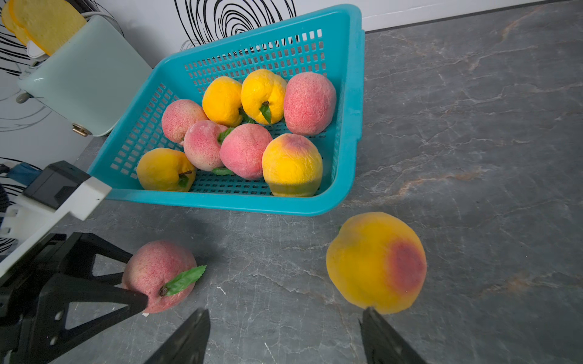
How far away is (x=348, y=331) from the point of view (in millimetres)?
195

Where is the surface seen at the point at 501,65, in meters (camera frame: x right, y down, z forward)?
(0.282, -0.142, 0.266)

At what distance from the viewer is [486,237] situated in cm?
19.3

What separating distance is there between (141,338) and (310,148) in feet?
1.02

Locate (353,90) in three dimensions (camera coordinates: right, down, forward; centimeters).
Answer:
(6.2, -7.8, 18.6)

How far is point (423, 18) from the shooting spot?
0.37m

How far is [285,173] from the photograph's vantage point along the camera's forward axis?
0.21 meters

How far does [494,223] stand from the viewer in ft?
0.64

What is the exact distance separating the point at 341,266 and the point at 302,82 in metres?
0.21

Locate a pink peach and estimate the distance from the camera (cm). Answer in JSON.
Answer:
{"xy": [158, 274], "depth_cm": 21.7}

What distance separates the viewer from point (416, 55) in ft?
1.05

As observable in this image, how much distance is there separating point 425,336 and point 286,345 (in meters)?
0.13

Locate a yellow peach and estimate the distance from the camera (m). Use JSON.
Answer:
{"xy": [376, 261], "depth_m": 0.149}

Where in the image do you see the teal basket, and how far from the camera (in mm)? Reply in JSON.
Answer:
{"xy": [221, 201], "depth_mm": 180}

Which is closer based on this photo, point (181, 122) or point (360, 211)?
point (360, 211)

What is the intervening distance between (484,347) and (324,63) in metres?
0.34

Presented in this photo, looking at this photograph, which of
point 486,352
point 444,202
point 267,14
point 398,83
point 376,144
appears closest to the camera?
point 486,352

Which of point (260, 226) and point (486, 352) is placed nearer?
point (486, 352)

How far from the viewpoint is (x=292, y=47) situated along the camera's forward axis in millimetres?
303

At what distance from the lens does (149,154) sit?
29.8cm
